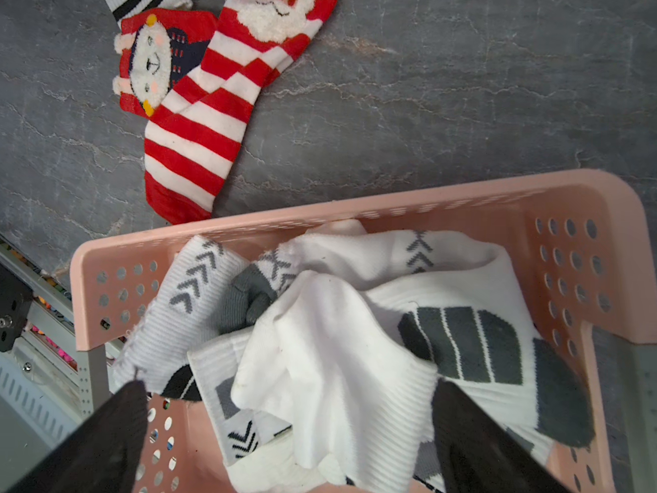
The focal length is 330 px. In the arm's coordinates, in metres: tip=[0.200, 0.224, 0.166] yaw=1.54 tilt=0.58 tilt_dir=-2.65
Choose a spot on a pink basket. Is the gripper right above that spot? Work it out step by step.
Pink basket: at (569, 225)
Spot straight below the gripper: (335, 324)
Error right in the image ≈ 0.109 m
Error up in the image ≈ 0.048 m
Image right, in the arm's axes = (cos(yaw), sin(yaw)) = (cos(1.54), sin(1.54)) = (0.031, 1.000)
Image up, in the arm's axes = (-sin(yaw), cos(yaw)) = (-1.000, 0.031)
Move = error right × image right + error up × image up = 0.109 × (0.031, 1.000) + 0.048 × (-1.000, 0.031) = (-0.045, 0.110) m
Target = tip + move = (0.200, 0.224) + (-0.045, 0.110) = (0.155, 0.334) m
Length of the move = √((-0.045)² + 0.110²) = 0.119 m
Lined up (within 0.02 m)? 0.119 ≥ 0.02, so no
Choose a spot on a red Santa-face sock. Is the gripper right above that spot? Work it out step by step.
Red Santa-face sock: at (281, 2)
Spot straight below the gripper: (335, 324)
Error right in the image ≈ -0.050 m
Error up in the image ≈ 0.201 m
Image right, in the arm's axes = (cos(yaw), sin(yaw)) = (cos(1.54), sin(1.54)) = (0.031, 1.000)
Image up, in the arm's axes = (-sin(yaw), cos(yaw)) = (-1.000, 0.031)
Move = error right × image right + error up × image up = -0.050 × (0.031, 1.000) + 0.201 × (-1.000, 0.031) = (-0.203, -0.044) m
Target = tip + move = (0.200, 0.224) + (-0.203, -0.044) = (-0.003, 0.180) m
Length of the move = √((-0.203)² + (-0.044)²) = 0.208 m
Lined up (within 0.02 m)? 0.208 ≥ 0.02, so no
